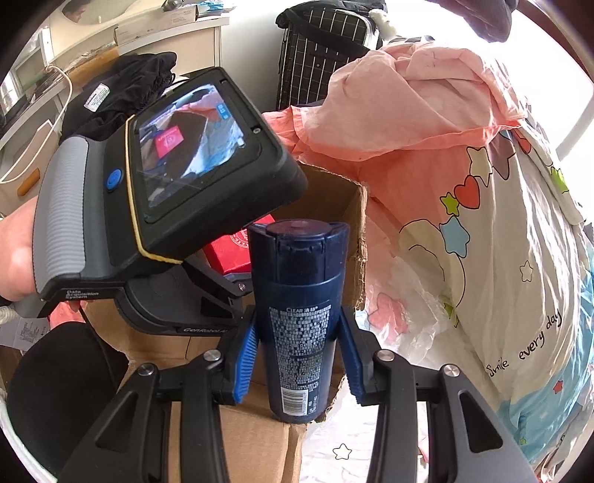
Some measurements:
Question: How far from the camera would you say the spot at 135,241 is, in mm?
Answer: 61

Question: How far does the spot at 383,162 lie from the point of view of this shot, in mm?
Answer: 329

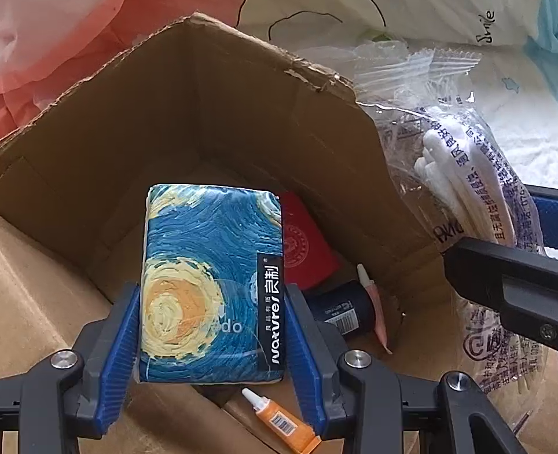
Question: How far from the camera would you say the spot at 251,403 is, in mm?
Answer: 237

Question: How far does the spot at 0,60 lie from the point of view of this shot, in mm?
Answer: 212

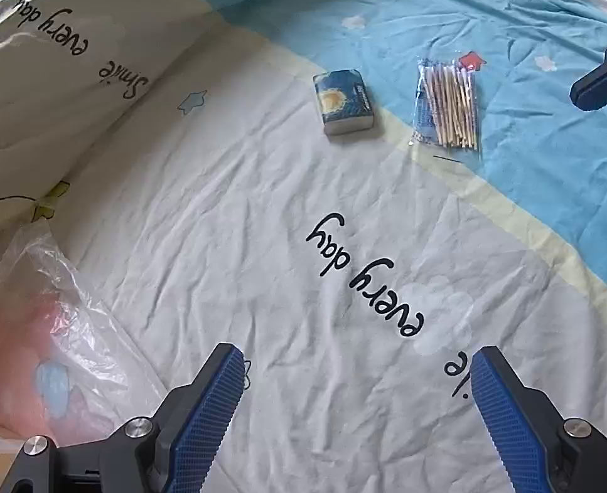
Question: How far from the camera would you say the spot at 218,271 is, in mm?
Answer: 310

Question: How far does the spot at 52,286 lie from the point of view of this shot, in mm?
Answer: 326

